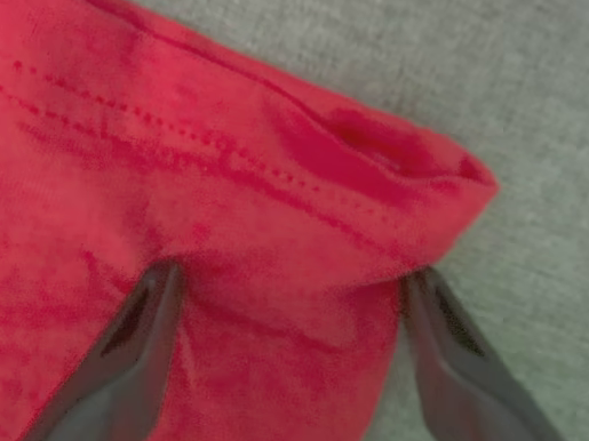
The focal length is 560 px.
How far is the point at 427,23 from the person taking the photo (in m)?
0.110

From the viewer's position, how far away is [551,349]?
115mm

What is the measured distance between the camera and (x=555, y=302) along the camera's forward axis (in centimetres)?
11.4

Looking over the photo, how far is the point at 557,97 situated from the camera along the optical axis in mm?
111

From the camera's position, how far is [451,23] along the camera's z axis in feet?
0.360
